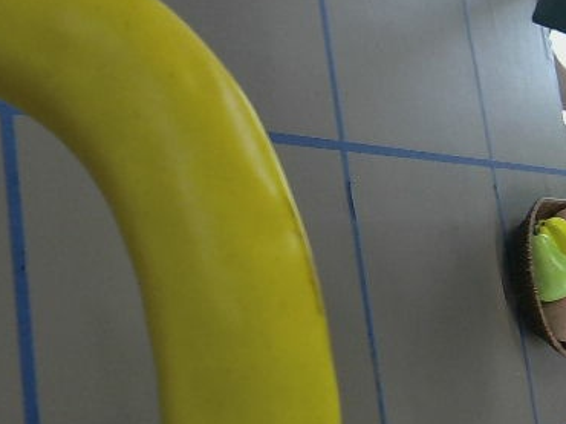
Need the farther of the spot at pixel 560,127 and the spot at pixel 185,133 from the camera. Checking the spot at pixel 560,127 against the spot at pixel 185,133, the farther from the camera turns out to be the spot at pixel 560,127.
Let me know the depth of the spot at pixel 152,423. Judging by eye, the spot at pixel 152,423 is 19.2 in from the camera.
Kindly provide the distance between the spot at pixel 14,410 and the spot at pixel 461,120. The estimated distance from the spot at pixel 461,120 to the spot at pixel 14,410 is 29.6 in.
Give the 3D distance separating the spot at pixel 123,43 and the spot at pixel 560,127. Going straight from the spot at pixel 123,43 to the spot at pixel 560,127 covers 52.3 in.
